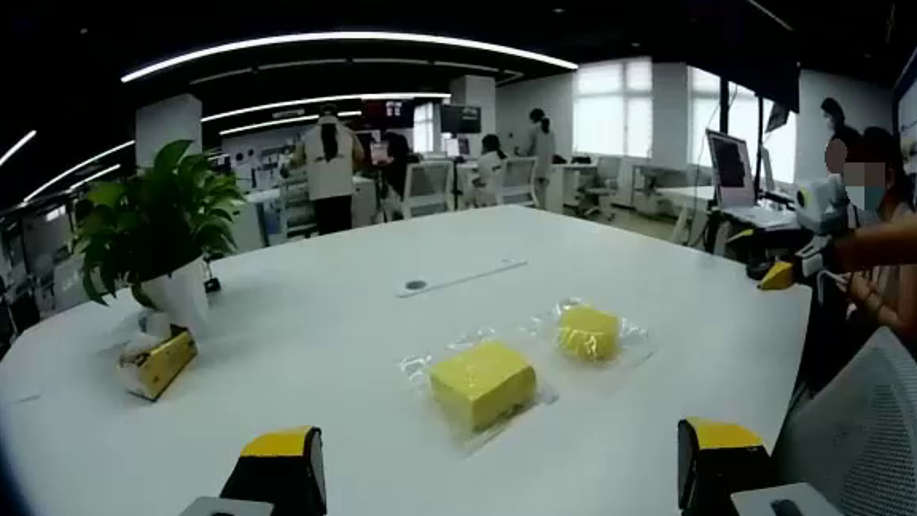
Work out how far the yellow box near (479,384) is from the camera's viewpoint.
30.0 centimeters.
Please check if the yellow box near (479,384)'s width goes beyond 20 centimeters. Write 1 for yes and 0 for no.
0
